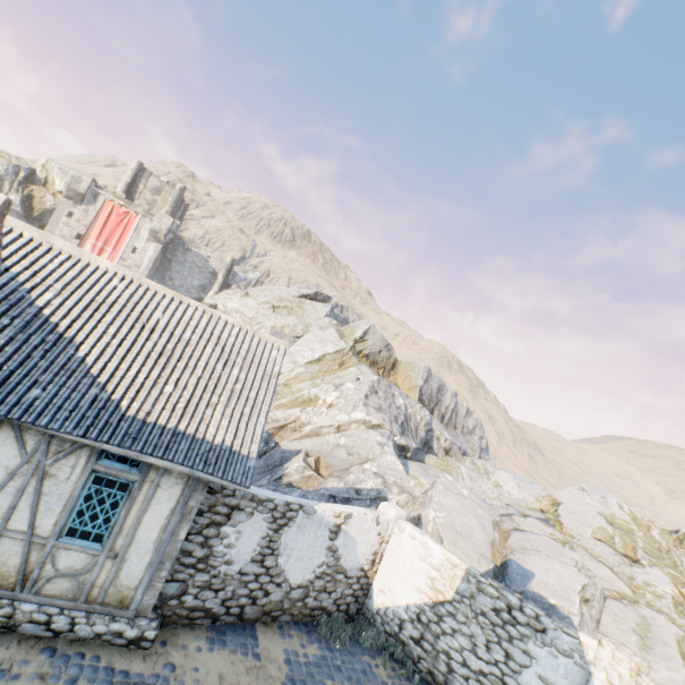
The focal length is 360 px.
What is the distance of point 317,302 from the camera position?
139ft

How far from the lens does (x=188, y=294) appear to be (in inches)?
1600

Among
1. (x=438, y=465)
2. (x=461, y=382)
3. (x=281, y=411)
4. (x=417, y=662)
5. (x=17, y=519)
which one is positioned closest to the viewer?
(x=17, y=519)

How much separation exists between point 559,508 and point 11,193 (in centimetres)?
4916

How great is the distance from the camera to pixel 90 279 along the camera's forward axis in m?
8.07

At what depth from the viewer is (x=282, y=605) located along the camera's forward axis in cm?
909

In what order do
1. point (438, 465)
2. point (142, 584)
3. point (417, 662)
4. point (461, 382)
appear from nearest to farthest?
point (142, 584)
point (417, 662)
point (438, 465)
point (461, 382)

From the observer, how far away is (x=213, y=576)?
795 cm

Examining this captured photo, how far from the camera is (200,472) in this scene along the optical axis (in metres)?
6.97

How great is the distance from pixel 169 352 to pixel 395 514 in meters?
7.81

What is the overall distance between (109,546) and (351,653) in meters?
6.47

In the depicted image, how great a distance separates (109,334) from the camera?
7.55 meters

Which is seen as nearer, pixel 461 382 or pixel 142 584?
pixel 142 584

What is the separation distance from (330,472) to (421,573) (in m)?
7.56

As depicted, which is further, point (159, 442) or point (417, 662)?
point (417, 662)

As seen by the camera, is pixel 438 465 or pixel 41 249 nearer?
pixel 41 249

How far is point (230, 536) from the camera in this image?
26.3 ft

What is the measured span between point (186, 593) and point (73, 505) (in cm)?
304

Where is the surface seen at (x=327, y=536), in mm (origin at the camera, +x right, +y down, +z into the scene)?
(-376, 5138, 9572)

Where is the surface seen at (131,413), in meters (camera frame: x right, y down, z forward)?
(-3.94, 1.35, 6.86)

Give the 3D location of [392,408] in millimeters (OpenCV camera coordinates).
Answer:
(3247, 4264, 23294)

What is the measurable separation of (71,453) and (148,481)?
1392mm

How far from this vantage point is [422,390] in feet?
103
